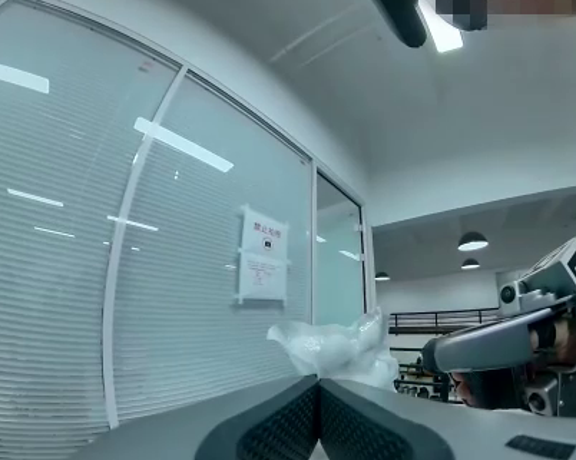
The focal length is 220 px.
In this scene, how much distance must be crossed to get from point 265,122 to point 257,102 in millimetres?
168

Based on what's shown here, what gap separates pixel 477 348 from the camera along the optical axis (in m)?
0.096

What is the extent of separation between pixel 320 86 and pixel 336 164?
951 millimetres

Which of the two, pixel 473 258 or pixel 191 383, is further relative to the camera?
pixel 473 258

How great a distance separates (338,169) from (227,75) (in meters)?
1.254

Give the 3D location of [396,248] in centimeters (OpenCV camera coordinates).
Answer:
(303.1, 46.6, 558.4)

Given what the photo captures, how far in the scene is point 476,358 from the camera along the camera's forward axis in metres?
0.093

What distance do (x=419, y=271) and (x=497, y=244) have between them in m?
2.197

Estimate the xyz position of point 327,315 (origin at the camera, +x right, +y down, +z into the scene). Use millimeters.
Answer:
(289, 647, 1517)

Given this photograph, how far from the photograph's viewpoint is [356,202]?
2.314 metres

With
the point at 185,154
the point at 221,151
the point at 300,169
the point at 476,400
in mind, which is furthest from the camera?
the point at 300,169

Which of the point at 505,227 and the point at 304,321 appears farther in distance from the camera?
the point at 505,227

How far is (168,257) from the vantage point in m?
0.818

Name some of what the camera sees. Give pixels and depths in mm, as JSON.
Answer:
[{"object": "bag", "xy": [330, 346], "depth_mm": 116}]

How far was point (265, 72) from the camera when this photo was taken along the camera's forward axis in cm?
156.8

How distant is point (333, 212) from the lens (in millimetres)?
1931

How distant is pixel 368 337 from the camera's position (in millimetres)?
121

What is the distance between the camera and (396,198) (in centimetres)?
229.7
